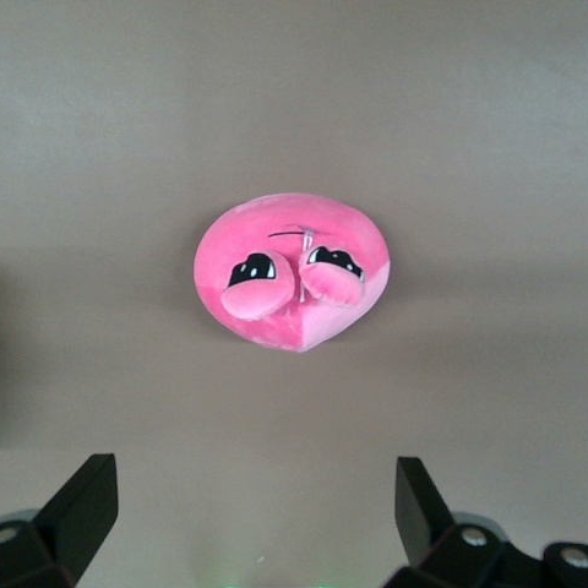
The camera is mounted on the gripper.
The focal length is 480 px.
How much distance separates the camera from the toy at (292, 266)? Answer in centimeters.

40.3 cm

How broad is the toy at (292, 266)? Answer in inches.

7.1 in

